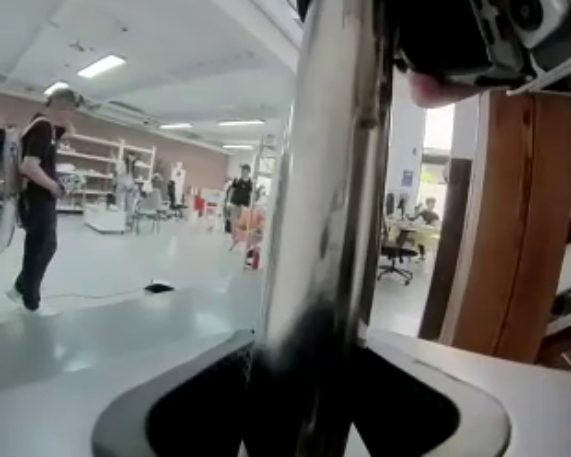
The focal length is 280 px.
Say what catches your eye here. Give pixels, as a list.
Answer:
- wand [325, 146]

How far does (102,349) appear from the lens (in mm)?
1240

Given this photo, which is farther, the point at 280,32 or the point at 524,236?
the point at 280,32

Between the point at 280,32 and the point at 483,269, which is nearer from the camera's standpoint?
the point at 483,269

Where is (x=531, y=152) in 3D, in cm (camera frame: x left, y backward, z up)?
(-39.2, -33.8, 11.2)

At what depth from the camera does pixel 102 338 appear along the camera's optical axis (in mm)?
1332

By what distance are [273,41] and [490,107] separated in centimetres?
277.1

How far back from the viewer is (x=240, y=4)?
1.941 meters

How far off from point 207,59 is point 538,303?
405.0cm

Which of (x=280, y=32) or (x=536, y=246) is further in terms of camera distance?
(x=280, y=32)

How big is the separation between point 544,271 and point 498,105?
28.1cm

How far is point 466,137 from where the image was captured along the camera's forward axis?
1.533 metres

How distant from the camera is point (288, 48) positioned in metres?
2.697

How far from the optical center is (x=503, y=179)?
361 millimetres

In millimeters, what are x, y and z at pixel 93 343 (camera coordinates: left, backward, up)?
(1003, -1262, -624)

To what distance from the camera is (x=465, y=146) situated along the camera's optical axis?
5.048 feet

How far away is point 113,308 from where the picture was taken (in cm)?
168.0

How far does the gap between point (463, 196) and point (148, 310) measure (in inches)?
85.97
